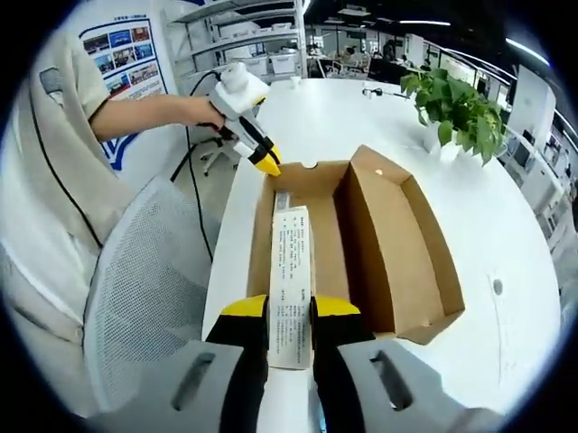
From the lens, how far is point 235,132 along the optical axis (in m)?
0.265

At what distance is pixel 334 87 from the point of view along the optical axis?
3.410 feet

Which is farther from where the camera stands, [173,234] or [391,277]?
[173,234]

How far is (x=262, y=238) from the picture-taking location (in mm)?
265

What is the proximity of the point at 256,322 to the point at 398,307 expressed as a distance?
173 millimetres

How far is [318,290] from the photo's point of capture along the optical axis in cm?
27.3

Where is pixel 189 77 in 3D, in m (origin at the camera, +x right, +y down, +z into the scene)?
(-1.124, -1.518, 1.491)

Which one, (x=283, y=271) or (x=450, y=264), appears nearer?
(x=283, y=271)

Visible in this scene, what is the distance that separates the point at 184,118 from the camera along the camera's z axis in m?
0.246

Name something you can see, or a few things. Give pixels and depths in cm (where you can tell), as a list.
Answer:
- round white table [506, 225]
- open cardboard shoe box [397, 253]: 22.5 cm
- potted plant [452, 108]
- white cap [282, 200]: 35.8 cm
- grey mesh chair [144, 307]
- long white printed carton [291, 262]: 12.6 cm

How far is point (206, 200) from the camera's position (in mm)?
1531

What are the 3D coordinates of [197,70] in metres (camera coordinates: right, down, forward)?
(-1.368, -2.104, 1.968)

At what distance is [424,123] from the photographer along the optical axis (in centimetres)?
51.7

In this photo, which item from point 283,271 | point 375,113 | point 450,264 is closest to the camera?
point 283,271

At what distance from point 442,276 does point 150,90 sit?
7.317 feet

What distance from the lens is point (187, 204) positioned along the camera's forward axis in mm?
313

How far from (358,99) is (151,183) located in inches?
39.32

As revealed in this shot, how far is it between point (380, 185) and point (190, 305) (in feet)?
1.341
